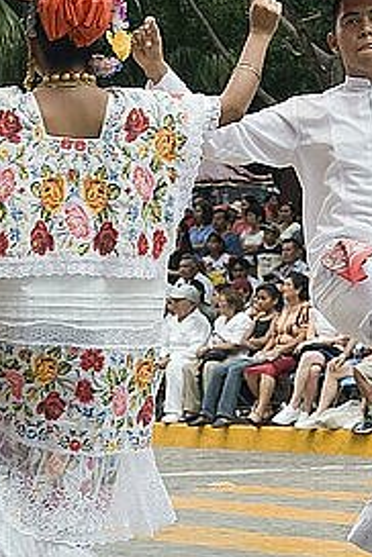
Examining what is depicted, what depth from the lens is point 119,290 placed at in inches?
202

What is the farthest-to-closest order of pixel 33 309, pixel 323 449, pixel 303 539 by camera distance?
1. pixel 323 449
2. pixel 303 539
3. pixel 33 309

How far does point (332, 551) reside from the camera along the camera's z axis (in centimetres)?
785

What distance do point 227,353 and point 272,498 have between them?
600 cm

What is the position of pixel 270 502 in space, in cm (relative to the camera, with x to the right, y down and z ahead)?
(46, 122, 1024)

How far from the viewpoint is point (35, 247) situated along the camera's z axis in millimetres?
5019

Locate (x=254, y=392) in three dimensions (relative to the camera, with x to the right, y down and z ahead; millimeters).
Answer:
(591, 988, 16252)

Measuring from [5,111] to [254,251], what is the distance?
48.9 feet

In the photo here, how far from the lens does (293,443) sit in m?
15.3

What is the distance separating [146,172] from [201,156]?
26cm

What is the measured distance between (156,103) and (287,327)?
10.8 metres

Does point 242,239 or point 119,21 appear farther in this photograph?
point 242,239

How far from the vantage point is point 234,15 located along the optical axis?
2682cm

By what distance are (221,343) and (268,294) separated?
592mm

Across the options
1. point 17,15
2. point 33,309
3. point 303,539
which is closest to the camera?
point 33,309

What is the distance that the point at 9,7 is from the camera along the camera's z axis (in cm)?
2407

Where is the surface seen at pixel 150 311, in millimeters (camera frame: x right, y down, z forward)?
(-99, 90, 5216)

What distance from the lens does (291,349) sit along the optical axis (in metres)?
15.8

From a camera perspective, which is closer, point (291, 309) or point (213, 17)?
point (291, 309)

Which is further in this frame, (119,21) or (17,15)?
(17,15)

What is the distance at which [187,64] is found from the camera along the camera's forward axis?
89.8 feet

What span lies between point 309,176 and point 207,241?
47.2 feet

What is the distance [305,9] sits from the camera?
81.9 feet
